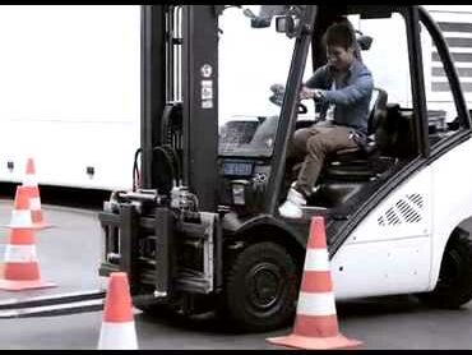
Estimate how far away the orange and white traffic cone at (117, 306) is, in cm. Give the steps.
Edge pixels: (117, 271), (117, 349)
Real span: about 39.2 cm
Apparent span = 349 - 271 = 78 px
Focal length: about 1140 px
Depth = focal length * real span / apparent span = 1140 * 39.2 / 78 = 572.9 cm
